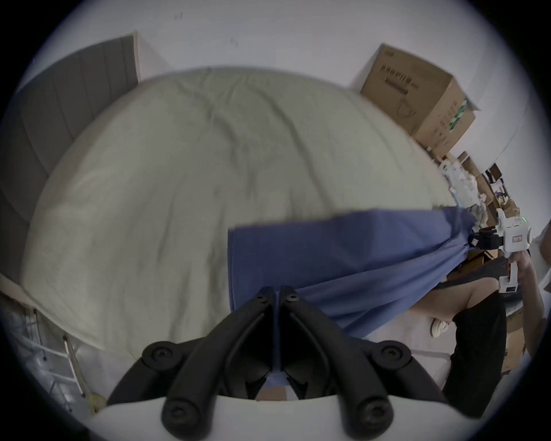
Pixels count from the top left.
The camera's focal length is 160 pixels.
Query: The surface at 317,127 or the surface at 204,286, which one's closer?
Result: The surface at 204,286
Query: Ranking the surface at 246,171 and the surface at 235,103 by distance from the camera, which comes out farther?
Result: The surface at 235,103
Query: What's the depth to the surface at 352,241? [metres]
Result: About 0.187 meters
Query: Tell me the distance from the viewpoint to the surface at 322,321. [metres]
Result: About 0.065 meters
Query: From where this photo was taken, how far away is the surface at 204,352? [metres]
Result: About 0.044 meters
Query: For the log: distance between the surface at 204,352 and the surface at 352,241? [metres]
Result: About 0.189 meters
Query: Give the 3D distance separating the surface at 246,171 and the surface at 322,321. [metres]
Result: About 0.196 meters
